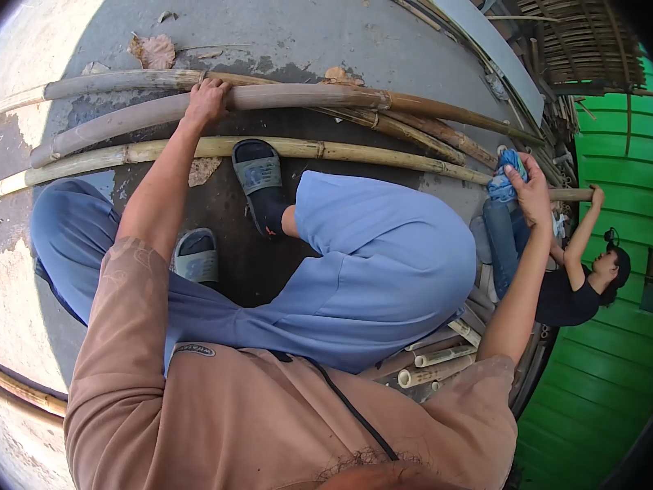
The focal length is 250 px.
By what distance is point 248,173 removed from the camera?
0.580 meters

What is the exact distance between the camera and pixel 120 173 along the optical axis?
0.475 metres

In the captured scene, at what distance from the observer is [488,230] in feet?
3.510

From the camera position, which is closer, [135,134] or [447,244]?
[447,244]

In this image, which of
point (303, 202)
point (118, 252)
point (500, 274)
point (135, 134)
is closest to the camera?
point (118, 252)

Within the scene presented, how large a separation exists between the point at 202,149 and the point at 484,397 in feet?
2.453

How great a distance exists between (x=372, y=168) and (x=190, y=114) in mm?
596

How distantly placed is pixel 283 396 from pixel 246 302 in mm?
489

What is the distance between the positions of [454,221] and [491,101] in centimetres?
181.8

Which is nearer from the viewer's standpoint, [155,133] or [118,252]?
[118,252]

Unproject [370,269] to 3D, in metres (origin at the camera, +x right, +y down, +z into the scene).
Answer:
(0.044, 0.024, 0.247)

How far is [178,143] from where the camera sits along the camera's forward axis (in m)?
0.331

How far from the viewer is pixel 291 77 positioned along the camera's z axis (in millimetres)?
671

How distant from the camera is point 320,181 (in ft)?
1.316

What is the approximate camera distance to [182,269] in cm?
55.0

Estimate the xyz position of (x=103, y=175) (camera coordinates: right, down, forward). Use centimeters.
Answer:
(-60.5, -19.4, 46.3)

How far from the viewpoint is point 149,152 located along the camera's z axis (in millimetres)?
462

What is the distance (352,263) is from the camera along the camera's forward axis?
0.862ft

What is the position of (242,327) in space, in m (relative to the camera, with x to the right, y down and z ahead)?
(-0.129, 0.127, 0.358)

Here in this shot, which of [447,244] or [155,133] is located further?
[155,133]

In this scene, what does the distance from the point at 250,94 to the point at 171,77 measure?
244 millimetres

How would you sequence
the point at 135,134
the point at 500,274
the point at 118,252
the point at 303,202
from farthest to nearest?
the point at 500,274, the point at 135,134, the point at 303,202, the point at 118,252

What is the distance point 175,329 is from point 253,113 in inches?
24.04
